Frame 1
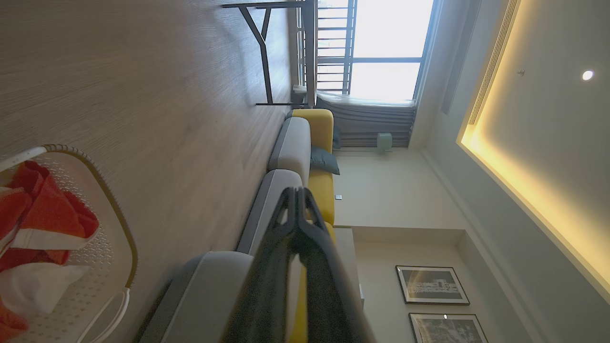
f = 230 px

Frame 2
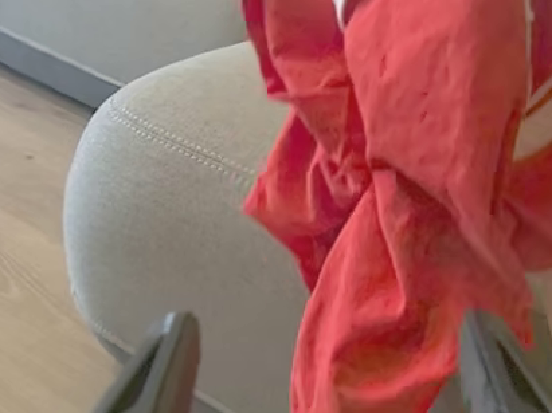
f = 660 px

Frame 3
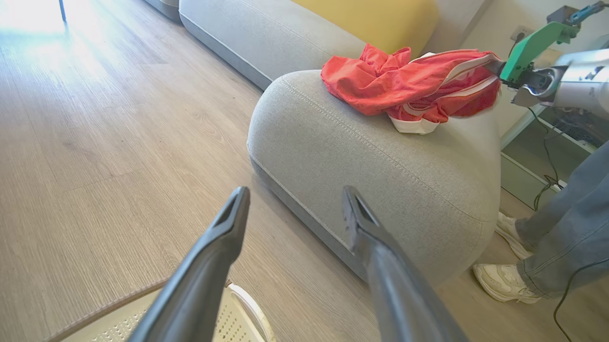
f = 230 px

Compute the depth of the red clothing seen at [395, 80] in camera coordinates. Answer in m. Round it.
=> 0.4 metres.
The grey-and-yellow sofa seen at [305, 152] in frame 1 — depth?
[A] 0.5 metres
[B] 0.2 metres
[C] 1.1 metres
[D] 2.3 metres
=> D
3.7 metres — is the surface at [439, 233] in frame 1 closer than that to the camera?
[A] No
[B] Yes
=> B
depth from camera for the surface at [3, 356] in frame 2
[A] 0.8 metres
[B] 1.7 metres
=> A
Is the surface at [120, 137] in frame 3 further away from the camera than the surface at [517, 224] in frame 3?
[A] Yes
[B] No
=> B
